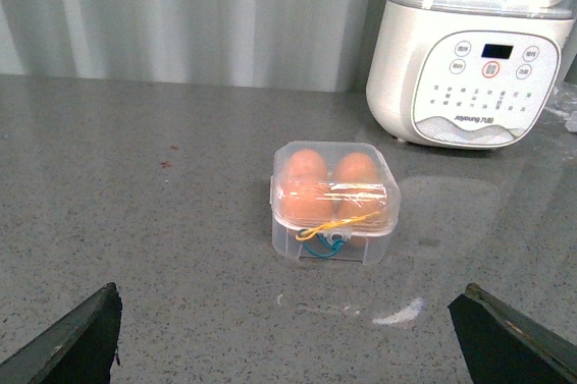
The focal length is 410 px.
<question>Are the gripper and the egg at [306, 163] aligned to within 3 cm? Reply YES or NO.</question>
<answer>NO.</answer>
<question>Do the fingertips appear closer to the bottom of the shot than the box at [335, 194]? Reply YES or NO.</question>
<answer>YES.</answer>
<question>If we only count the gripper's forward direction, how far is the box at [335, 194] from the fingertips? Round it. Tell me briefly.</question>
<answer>About 20 cm, forward only.</answer>
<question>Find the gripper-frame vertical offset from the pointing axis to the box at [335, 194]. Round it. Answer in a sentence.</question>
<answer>It's 7 cm down in the gripper's frame.</answer>
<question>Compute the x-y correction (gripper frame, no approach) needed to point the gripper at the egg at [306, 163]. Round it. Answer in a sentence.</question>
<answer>The gripper should go 4 cm right and 7 cm down.</answer>
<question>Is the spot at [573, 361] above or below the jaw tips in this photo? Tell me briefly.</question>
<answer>In the photo, the spot at [573, 361] is below the jaw tips.</answer>
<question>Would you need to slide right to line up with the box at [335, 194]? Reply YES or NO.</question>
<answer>YES.</answer>
